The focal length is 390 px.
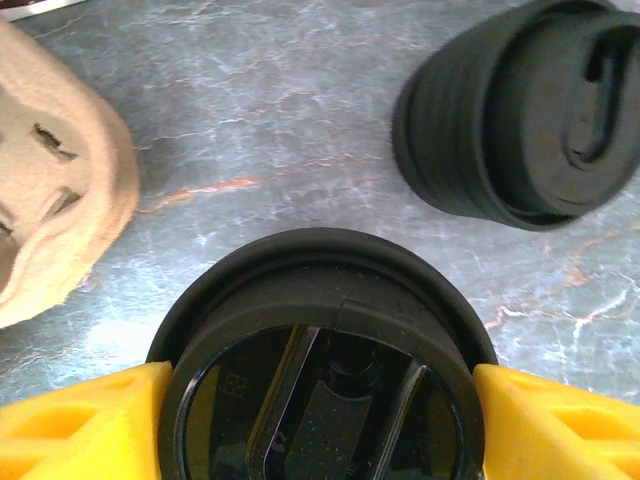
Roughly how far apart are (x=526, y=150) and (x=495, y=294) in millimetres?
111

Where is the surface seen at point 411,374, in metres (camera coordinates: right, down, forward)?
(0.019, 0.029, 0.083)

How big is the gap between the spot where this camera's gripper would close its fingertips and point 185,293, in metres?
0.040

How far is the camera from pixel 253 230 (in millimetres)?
207

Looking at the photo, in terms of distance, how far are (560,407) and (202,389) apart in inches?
2.72

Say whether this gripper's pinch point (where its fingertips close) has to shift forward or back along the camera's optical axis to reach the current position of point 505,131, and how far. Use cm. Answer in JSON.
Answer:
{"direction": "forward", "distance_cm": 4.0}

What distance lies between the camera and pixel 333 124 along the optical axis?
20.4cm

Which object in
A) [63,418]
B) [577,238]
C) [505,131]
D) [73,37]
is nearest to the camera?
[63,418]

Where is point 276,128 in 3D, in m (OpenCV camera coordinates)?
(-0.025, -0.056, 0.203)

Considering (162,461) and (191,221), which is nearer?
(162,461)

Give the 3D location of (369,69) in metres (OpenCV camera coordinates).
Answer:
(0.024, -0.087, 0.203)

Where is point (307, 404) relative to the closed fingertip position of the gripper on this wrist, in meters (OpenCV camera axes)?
(-0.004, 0.001, -0.008)

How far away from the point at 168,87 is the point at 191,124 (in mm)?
21

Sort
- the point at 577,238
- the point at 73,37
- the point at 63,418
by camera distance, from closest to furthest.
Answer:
the point at 63,418, the point at 73,37, the point at 577,238

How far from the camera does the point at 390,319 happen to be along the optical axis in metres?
0.075

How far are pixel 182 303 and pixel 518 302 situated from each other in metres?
0.192

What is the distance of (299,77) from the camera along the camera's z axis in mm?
201

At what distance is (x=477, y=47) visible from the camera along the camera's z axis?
0.144m

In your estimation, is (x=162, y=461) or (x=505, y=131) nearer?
(x=162, y=461)

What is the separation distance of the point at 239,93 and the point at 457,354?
170mm

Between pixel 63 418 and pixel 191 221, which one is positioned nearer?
pixel 63 418

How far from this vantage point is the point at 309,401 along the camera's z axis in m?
0.085

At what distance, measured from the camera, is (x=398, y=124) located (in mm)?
196

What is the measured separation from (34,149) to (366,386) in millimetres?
180

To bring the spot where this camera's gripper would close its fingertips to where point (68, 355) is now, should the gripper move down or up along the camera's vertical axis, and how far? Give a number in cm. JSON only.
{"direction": "down", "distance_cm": 2.8}

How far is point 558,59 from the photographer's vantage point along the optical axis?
126 millimetres

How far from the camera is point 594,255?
220 millimetres
